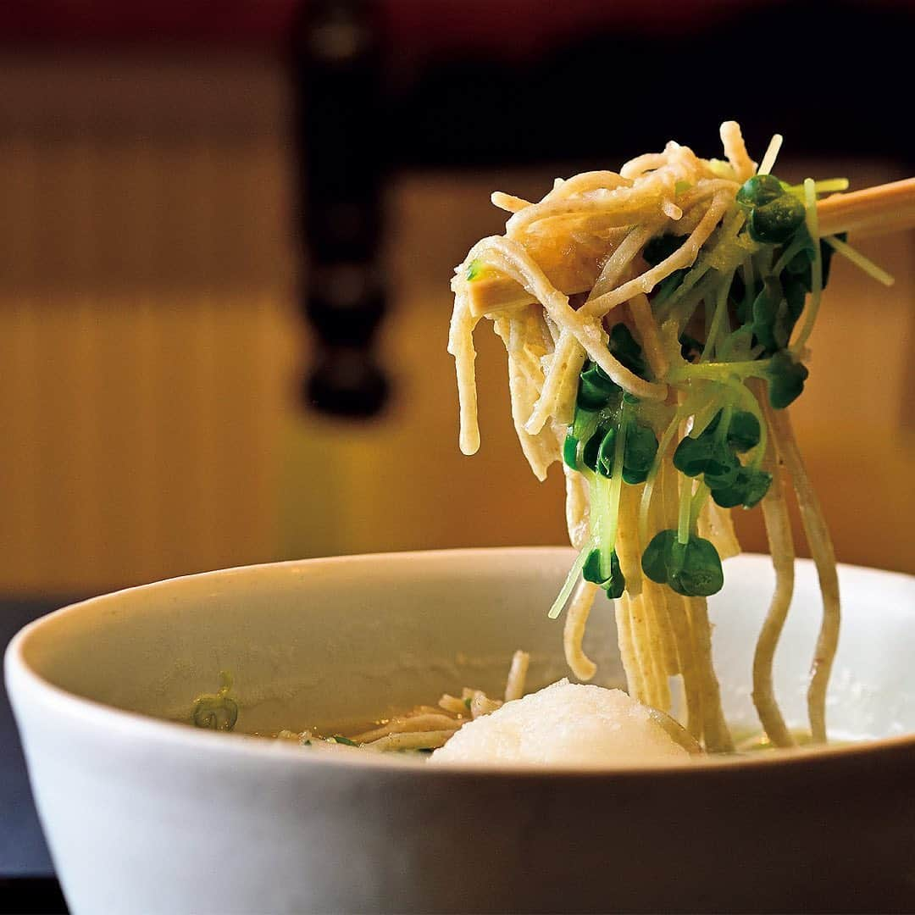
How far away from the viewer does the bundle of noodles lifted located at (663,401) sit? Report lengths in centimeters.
36.8 cm
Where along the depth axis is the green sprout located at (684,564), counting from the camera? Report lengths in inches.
14.8 in
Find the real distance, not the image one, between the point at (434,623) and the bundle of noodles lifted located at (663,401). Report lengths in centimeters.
7.2 cm
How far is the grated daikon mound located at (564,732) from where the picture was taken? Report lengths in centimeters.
33.8 cm
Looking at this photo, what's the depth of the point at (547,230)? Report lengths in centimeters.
36.6 cm
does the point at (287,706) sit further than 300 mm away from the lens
yes
